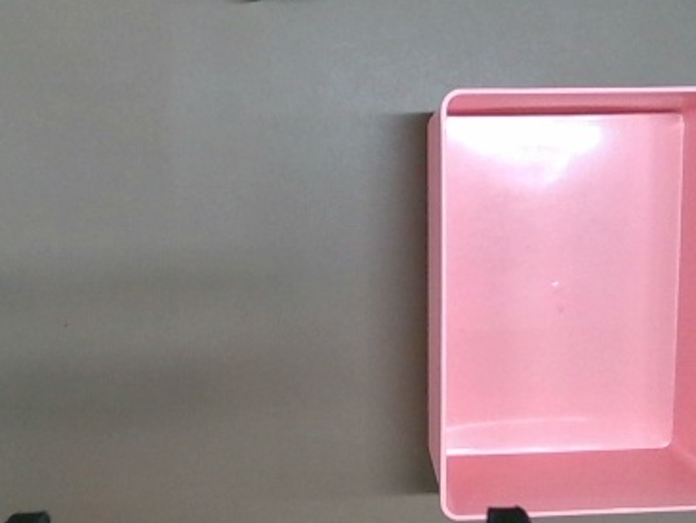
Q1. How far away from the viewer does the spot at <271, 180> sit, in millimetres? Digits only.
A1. 620

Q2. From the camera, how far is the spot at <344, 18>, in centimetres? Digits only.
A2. 60.6

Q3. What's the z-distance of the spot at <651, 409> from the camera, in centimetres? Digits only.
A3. 67.0

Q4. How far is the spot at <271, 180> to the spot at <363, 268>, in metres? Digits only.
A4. 0.108

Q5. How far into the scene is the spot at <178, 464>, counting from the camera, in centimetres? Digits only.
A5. 64.6

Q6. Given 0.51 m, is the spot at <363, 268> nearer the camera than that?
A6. no

